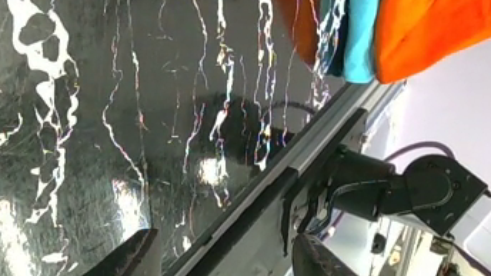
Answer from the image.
(1) Is the orange cloth at (438, 10) on the gripper's right or left side?
Solution: Right.
(2) How far should the end effector advance along its axis to be level with the orange cloth at (438, 10)? A rough figure will do. Say it as you would aloud.
Solution: Thirty-six centimetres.
